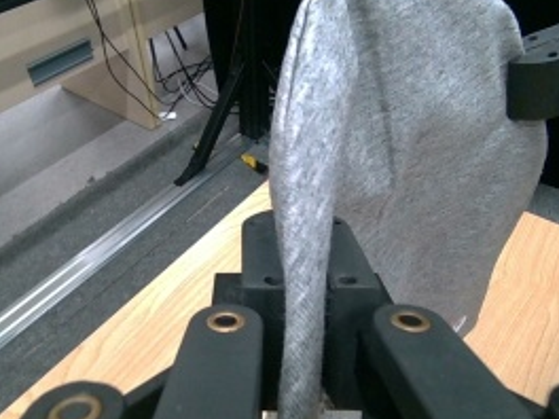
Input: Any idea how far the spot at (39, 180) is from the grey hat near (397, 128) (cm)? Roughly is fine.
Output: 156 centimeters.
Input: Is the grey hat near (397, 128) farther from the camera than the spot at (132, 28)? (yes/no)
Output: No.
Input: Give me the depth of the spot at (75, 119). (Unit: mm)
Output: 1707 millimeters.
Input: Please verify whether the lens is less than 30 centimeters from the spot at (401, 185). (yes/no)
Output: Yes.
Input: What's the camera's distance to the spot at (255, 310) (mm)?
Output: 82 millimeters.
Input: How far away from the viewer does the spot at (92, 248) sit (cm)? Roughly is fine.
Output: 125 centimeters.
